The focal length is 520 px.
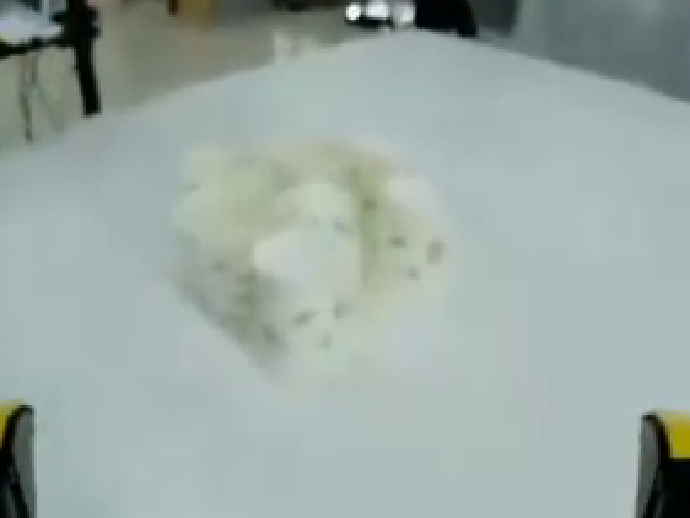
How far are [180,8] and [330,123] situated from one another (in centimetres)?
489.1

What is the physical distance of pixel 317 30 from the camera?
4.45 metres

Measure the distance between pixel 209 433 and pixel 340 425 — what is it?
79 millimetres

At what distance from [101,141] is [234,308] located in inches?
17.08

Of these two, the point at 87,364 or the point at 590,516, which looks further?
the point at 87,364

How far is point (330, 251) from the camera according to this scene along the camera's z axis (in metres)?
0.37

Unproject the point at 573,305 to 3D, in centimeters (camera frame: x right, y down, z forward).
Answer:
(18.5, 4.2, 39.6)

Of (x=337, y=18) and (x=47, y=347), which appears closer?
(x=47, y=347)

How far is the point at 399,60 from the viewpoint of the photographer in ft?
3.27

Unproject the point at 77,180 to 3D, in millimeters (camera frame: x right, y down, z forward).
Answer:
(-321, -87, 562)

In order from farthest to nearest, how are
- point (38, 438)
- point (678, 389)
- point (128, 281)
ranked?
point (128, 281) > point (678, 389) > point (38, 438)

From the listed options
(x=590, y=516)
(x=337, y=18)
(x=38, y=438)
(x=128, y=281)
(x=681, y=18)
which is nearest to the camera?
(x=590, y=516)

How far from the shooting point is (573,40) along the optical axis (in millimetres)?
1001

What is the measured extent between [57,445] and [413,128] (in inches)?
22.59

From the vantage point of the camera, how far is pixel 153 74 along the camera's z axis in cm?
347.4

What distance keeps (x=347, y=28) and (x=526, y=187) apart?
4461 mm

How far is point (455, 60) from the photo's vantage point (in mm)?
999

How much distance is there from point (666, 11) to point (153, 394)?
3.660ft

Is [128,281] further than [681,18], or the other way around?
[681,18]

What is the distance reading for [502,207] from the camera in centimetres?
52.0

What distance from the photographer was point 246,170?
415 millimetres

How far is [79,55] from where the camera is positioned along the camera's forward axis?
788mm

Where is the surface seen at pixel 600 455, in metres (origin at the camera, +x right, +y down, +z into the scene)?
(0.157, 0.127, 0.282)
